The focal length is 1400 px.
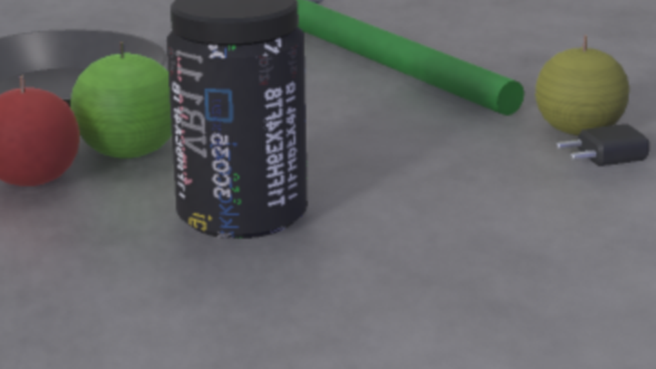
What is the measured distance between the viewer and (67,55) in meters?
1.05

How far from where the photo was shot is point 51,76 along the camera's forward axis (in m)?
1.02

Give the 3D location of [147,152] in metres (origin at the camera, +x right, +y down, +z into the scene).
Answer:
(-0.113, -0.020, 0.875)

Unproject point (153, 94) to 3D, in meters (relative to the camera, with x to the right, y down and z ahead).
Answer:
(-0.107, -0.055, 0.855)

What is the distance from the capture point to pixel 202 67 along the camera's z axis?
2.402 ft

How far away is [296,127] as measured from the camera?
30.00 inches

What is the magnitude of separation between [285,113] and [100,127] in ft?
0.51

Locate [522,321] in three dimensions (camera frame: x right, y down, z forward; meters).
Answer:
(0.095, 0.067, 0.686)

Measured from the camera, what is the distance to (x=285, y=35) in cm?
74.0

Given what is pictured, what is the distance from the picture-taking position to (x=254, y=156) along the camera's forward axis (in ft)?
2.46

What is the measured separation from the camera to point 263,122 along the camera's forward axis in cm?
74.4

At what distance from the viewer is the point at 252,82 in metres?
0.73

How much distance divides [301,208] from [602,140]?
200 mm

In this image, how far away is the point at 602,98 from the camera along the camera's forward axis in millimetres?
880
